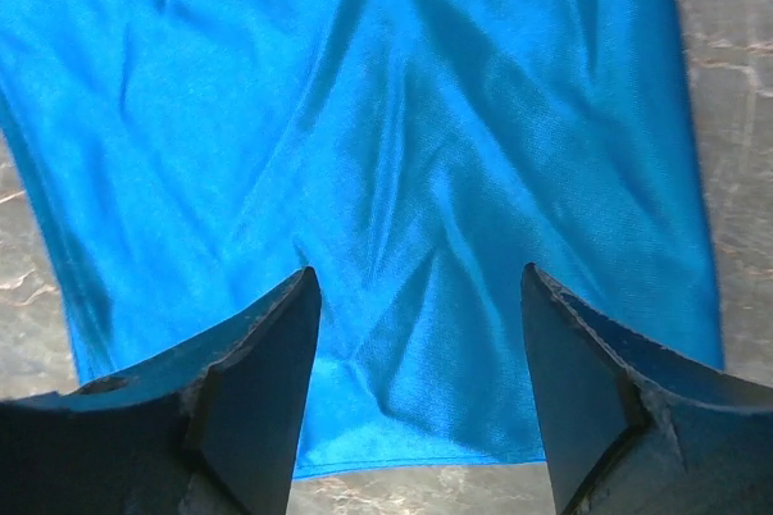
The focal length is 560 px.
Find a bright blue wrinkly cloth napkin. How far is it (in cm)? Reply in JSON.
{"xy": [362, 94], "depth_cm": 18.8}
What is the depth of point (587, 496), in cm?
9.0
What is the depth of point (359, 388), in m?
0.208
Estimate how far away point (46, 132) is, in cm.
21.4
